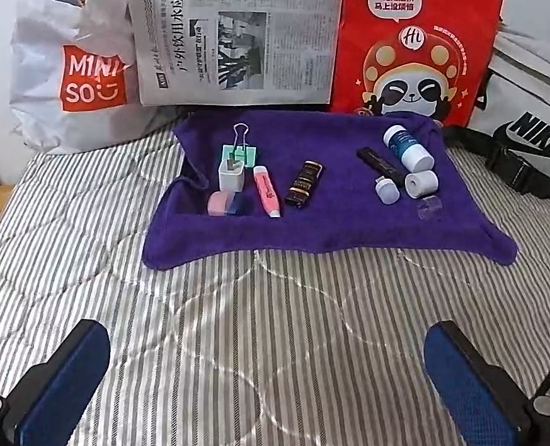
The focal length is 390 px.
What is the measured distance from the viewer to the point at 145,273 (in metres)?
0.359

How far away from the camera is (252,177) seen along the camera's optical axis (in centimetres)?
45.5

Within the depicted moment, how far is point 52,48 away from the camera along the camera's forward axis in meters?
0.378

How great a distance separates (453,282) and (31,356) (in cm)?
41.5

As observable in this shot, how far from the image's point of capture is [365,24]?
1.438ft

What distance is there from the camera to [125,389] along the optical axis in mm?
275

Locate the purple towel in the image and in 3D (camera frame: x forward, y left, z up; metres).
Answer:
(324, 231), at (0.367, -0.047, -0.008)

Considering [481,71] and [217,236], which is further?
[481,71]

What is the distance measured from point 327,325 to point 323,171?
20.9 centimetres

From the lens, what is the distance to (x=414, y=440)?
25.3 cm

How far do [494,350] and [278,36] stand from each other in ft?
1.422

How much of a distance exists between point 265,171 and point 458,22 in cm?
33.5

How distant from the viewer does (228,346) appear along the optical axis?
310mm

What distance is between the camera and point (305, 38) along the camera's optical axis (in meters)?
0.451

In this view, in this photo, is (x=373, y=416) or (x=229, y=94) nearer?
(x=373, y=416)

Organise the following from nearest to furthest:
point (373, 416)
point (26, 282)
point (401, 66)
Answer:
point (373, 416), point (26, 282), point (401, 66)

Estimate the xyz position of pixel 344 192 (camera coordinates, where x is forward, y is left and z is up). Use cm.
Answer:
(44.5, -8.1, 3.5)

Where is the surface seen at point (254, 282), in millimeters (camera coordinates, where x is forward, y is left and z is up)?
(359, 19, -55)
